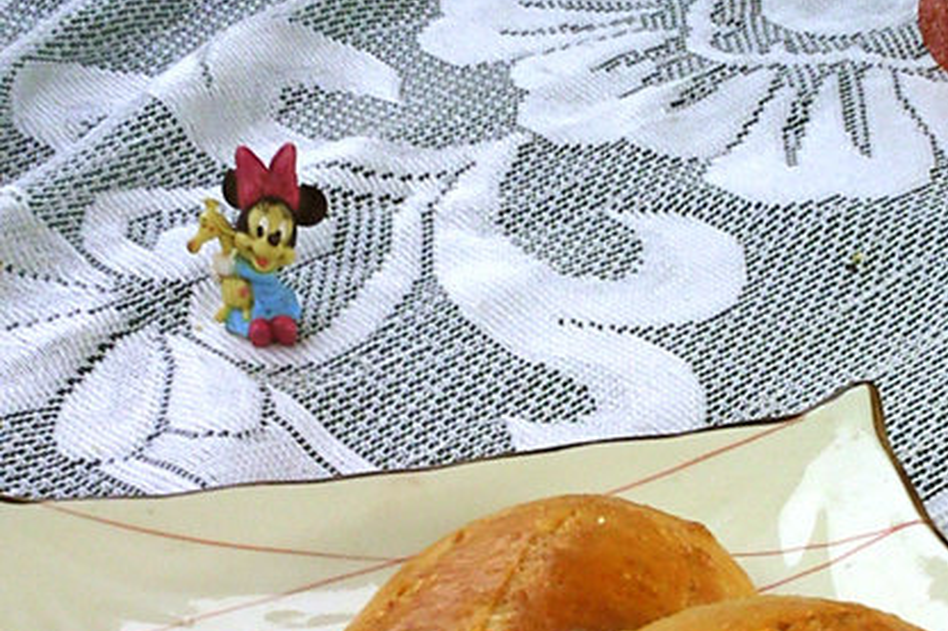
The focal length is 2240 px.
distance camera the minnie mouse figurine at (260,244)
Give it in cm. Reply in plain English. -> From the lens, the minnie mouse figurine at (260,244) is about 49.1 centimetres away.
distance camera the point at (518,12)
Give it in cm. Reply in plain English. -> From the lens, the point at (518,12) is about 63.1 centimetres away.
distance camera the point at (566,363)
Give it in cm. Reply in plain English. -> From the lens, the point at (566,363) is about 50.5 centimetres away.
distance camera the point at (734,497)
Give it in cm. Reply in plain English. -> From the lens, the point at (734,497) is about 43.2 centimetres away.
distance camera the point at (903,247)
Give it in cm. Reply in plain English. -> From the lens, the point at (903,247) is about 55.0 centimetres away.
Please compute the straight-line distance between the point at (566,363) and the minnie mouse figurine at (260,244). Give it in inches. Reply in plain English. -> A straight line from the point at (566,363) to the minnie mouse figurine at (260,244) would be 2.9 inches long.
